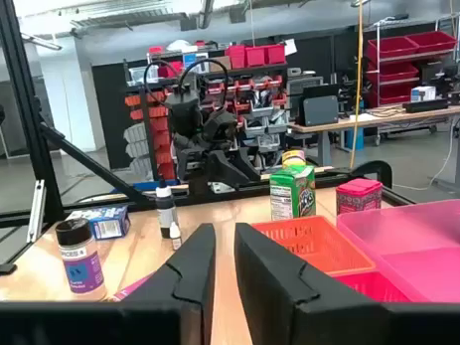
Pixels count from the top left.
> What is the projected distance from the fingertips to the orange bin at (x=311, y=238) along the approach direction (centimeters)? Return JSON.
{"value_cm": 31.9}
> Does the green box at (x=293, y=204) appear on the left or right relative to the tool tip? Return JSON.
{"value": "right"}
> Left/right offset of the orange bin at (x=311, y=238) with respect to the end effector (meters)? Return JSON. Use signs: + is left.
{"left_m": -0.169}
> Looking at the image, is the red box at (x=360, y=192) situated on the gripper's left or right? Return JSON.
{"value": "right"}
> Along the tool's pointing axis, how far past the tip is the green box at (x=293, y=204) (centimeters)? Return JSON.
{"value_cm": 33.8}
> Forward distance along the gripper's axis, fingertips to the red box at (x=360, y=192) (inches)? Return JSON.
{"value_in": 13.7}
